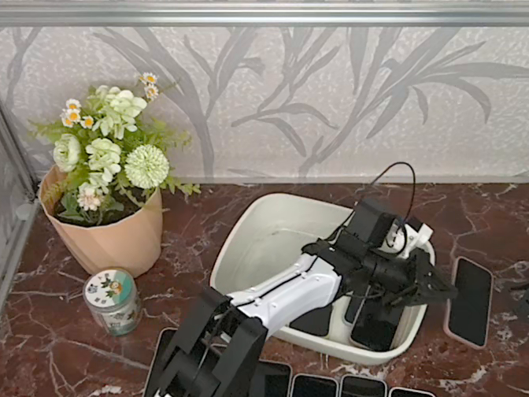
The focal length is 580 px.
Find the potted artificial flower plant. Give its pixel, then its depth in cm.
(102, 197), 95.1 cm
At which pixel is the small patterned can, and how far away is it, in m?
(112, 296), 0.950 m
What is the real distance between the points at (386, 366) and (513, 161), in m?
0.57
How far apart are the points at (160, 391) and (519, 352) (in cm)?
62.4
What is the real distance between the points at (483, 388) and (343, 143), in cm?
54.9
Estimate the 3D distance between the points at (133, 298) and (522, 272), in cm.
71.1
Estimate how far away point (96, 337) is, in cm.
99.8
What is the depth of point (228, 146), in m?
1.20
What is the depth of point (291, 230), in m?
1.13
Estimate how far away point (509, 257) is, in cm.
110.1
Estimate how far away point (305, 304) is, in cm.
74.2
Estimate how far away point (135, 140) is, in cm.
87.0
